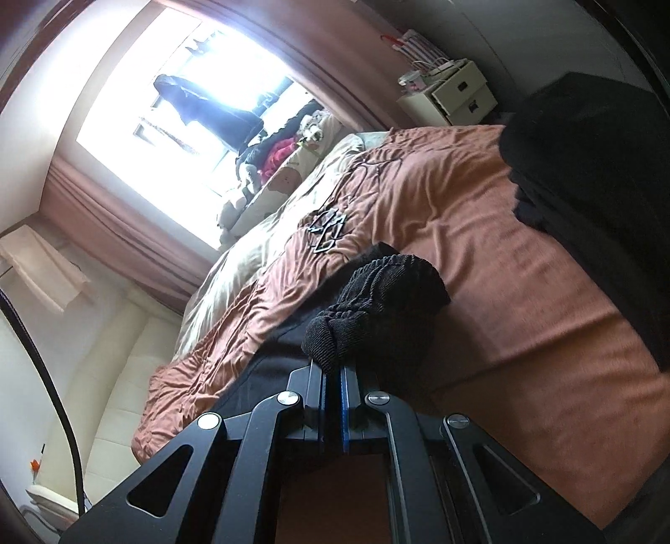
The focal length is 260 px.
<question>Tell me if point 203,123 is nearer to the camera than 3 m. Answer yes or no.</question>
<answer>yes</answer>
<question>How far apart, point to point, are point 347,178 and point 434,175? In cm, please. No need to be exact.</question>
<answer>Roughly 46 cm in a straight line.</answer>
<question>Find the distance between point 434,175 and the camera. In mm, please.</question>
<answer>Point 434,175 sits about 425 mm away.</answer>
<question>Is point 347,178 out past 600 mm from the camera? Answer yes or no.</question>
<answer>yes</answer>
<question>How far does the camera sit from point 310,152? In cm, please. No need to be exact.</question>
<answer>148 cm or so.</answer>
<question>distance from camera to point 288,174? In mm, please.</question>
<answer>It's roughly 1539 mm from the lens.</answer>
